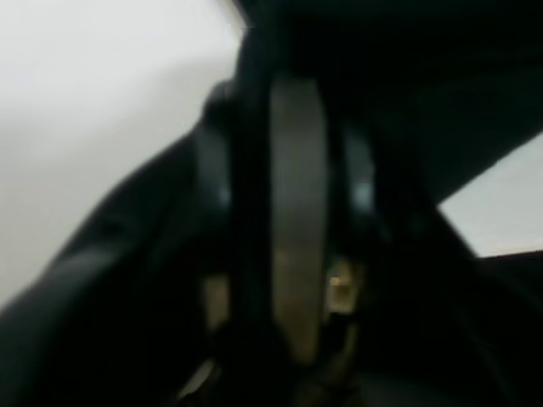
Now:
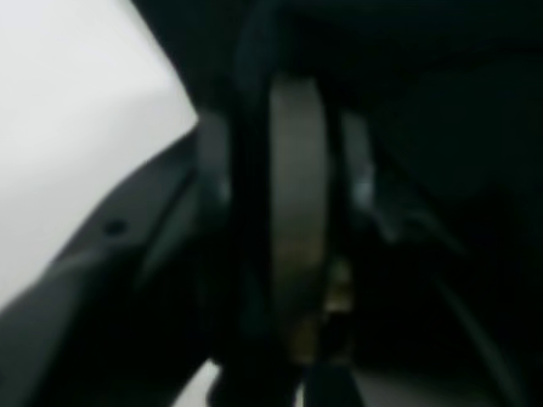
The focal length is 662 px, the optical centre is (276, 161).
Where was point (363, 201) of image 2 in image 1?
on the gripper
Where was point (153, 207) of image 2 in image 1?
on the gripper
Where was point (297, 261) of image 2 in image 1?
moved
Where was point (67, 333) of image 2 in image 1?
on the gripper
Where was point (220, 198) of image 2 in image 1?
on the gripper
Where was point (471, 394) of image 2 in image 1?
on the gripper
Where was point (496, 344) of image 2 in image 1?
on the gripper
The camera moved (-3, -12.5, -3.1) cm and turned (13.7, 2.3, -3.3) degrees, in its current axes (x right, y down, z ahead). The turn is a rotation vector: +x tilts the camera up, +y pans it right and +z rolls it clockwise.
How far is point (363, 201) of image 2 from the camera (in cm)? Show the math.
Same point in image 1: it moves with the camera, so can't triangulate
Estimated depth ≈ 9.1 cm
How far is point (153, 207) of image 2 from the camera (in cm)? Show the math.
Same point in image 1: it moves with the camera, so can't triangulate
Estimated depth ≈ 9.2 cm
